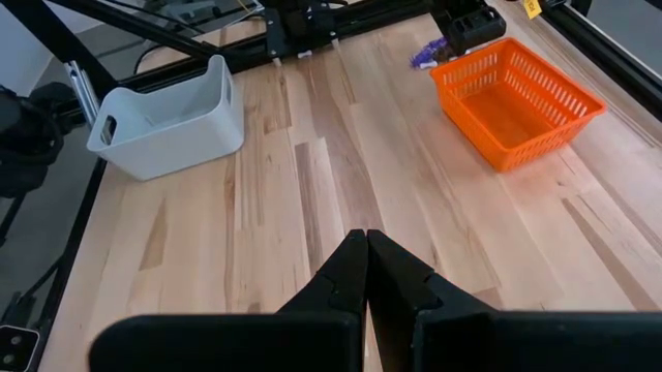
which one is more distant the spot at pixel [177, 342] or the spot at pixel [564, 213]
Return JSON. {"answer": "spot at pixel [564, 213]"}
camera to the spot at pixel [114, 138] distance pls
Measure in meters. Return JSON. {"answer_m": 0.491}
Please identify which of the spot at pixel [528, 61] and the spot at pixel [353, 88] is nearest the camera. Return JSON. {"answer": "spot at pixel [528, 61]"}
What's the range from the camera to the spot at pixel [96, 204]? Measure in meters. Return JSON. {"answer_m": 0.489}
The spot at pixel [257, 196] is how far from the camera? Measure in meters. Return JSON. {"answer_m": 0.427}
